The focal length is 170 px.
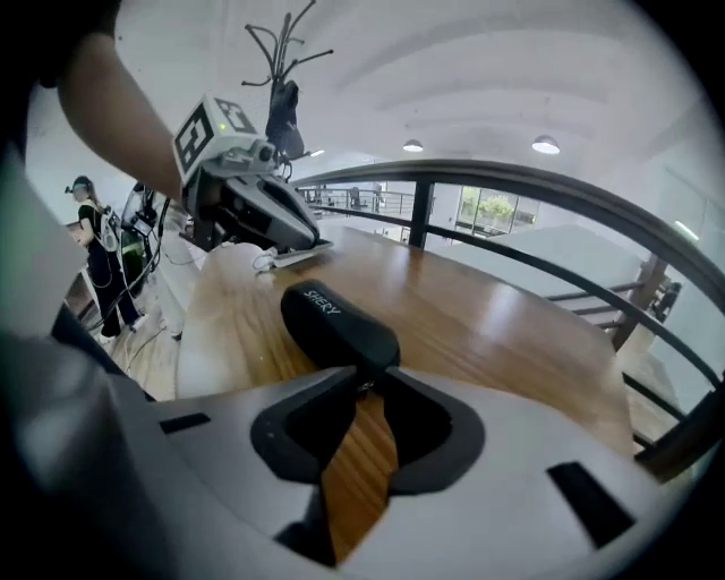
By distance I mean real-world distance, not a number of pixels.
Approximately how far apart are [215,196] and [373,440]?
263mm

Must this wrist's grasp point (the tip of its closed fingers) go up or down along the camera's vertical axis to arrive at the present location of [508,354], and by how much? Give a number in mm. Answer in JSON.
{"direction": "down", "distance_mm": 36}

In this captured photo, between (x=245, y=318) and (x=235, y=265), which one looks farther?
(x=235, y=265)

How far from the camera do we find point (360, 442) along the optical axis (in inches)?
4.13

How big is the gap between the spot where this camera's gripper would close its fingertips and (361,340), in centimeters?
3.5

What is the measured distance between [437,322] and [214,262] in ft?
1.922

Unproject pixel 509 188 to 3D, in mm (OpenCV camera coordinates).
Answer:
(391, -265, 348)

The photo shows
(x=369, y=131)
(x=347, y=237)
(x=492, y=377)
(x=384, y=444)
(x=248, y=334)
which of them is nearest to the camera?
(x=384, y=444)

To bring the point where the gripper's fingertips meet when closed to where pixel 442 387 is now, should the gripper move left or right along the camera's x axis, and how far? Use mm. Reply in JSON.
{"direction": "right", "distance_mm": 46}

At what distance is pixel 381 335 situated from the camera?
14.6cm

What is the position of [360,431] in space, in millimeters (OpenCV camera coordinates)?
(-4, 117, 113)

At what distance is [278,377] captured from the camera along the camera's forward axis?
0.148 metres

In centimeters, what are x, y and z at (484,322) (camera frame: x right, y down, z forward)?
(18.2, 5.7, 23.0)

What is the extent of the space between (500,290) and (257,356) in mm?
449

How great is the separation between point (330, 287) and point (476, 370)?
256mm

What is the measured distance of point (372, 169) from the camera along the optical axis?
689 mm

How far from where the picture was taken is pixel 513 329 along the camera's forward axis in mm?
214

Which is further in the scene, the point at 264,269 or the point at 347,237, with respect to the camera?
the point at 347,237

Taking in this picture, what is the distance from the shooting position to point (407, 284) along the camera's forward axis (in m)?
0.324

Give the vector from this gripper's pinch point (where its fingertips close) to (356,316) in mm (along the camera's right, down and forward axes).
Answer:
(-2, -23, 56)

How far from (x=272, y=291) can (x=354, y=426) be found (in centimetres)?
25.3

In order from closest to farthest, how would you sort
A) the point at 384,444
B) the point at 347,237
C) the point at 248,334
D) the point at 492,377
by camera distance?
the point at 384,444 < the point at 492,377 < the point at 248,334 < the point at 347,237

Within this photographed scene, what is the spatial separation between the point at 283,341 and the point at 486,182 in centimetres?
61.0

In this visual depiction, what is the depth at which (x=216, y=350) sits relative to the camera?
0.533ft

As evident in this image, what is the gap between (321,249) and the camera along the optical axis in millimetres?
454

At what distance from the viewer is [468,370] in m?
0.160

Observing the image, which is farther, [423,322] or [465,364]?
[423,322]
